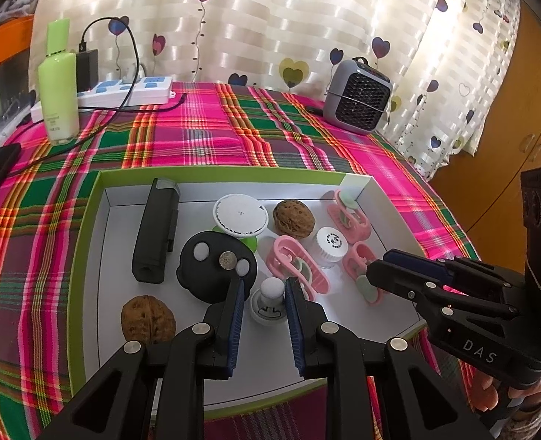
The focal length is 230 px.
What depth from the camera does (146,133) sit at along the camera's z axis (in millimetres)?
215

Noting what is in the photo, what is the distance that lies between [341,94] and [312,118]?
71 mm

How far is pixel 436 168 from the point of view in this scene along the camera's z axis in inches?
30.72

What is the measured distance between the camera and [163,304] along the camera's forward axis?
0.330 feet

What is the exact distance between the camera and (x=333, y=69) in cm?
44.7

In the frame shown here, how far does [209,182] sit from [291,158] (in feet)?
0.41

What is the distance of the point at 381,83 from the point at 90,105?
0.47 m

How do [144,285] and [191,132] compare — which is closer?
[144,285]

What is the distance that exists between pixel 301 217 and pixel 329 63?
18.73 inches

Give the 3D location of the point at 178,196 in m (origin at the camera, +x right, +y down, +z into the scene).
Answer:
(-0.063, -0.016, 0.147)

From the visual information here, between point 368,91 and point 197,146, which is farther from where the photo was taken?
point 368,91

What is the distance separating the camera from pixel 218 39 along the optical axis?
33.6 centimetres

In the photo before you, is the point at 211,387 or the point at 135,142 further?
the point at 135,142

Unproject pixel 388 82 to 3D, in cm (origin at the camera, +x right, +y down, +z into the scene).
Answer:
(21.4, -24.7, 31.6)

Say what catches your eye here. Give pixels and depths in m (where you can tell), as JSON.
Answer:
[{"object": "green-rimmed white tray", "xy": [93, 212], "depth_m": 0.110}, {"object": "white-topped green stand", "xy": [239, 215], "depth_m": 0.133}, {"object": "black box", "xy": [156, 230], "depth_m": 0.117}, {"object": "green bottle", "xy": [57, 85]}, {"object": "wooden cabinet", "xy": [504, 141]}, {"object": "white jar", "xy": [330, 243], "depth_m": 0.159}]

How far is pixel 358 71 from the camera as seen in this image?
0.30 m

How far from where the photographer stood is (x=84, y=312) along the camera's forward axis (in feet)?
0.26

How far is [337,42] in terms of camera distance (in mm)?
398
